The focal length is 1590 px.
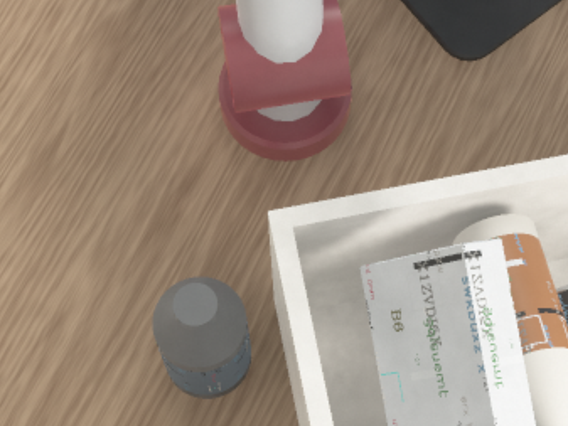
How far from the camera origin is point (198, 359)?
111.8cm

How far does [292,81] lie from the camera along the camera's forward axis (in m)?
1.17

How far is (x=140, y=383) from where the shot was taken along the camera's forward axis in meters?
1.23

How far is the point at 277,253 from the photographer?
1.03 meters

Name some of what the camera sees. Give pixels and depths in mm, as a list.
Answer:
- box [459,408]: 974 mm
